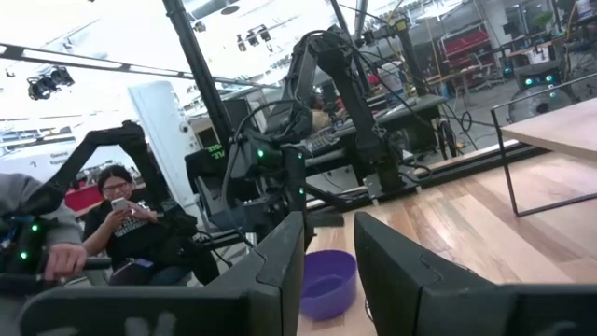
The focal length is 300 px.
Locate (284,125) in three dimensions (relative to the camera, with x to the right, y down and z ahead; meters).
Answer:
(-0.025, -0.071, 0.488)

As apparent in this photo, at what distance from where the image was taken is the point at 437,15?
368.7 centimetres

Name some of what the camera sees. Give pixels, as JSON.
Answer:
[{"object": "person", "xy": [121, 224]}]

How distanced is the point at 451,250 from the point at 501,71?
4065 mm

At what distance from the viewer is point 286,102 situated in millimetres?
507

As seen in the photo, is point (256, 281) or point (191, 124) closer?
point (256, 281)

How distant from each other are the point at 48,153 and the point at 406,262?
4.234m

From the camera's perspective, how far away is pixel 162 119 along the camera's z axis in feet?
12.117

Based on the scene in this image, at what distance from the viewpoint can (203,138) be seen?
3993 millimetres

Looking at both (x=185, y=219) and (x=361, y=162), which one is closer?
(x=185, y=219)

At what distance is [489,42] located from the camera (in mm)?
3619

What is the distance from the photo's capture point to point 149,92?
11.964 ft

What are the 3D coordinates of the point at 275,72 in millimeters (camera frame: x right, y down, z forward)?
(-344, -1381, 4300)

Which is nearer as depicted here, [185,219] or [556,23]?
[185,219]

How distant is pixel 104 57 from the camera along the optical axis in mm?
3388

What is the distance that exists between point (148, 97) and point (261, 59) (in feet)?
5.190

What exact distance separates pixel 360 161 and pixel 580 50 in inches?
142.68

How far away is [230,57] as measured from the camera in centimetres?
420.8
